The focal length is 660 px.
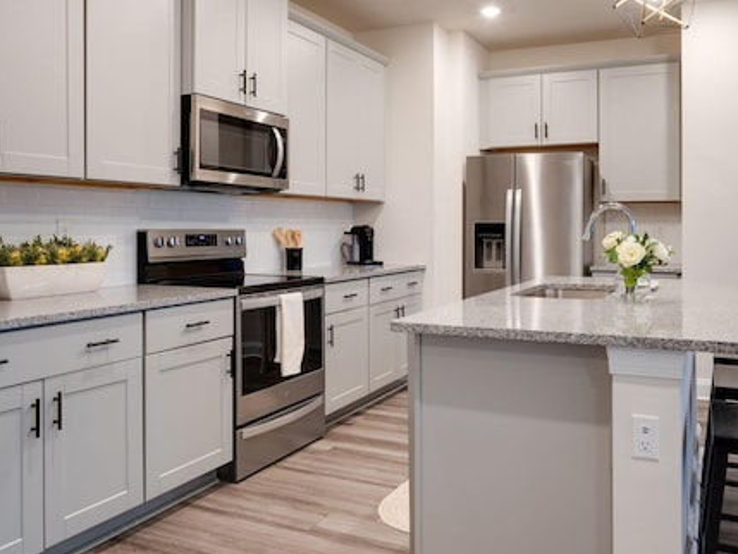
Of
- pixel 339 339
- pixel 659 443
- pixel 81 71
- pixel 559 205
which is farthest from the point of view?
pixel 559 205

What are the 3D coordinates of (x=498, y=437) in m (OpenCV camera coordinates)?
(0.38, 0.47, 1.91)

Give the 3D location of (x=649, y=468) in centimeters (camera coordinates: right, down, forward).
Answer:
(71, 49, 164)

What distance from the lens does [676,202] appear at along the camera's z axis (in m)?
4.82

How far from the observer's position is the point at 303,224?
453 cm

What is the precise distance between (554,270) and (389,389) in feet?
4.76

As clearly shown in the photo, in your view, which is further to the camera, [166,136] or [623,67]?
[623,67]

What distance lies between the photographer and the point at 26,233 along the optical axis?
284 cm

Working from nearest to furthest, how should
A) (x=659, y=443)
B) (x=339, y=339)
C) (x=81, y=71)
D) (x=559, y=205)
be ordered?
(x=659, y=443) → (x=81, y=71) → (x=339, y=339) → (x=559, y=205)

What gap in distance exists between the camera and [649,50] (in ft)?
16.4

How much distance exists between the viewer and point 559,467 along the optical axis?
71.7 inches

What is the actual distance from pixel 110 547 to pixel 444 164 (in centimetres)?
329

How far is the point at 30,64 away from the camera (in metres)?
2.52

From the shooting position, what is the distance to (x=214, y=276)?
3690 millimetres

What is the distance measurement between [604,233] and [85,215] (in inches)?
148

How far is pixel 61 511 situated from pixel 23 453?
0.27m

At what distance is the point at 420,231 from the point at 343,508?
245 cm

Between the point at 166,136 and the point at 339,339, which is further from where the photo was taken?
the point at 339,339

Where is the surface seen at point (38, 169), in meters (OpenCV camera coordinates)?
(-1.21, -0.40, 2.57)

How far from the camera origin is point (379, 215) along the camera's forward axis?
5.01m

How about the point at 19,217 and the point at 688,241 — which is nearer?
the point at 19,217

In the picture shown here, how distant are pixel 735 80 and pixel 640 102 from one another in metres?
0.75

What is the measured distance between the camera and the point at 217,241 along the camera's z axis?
3745 millimetres
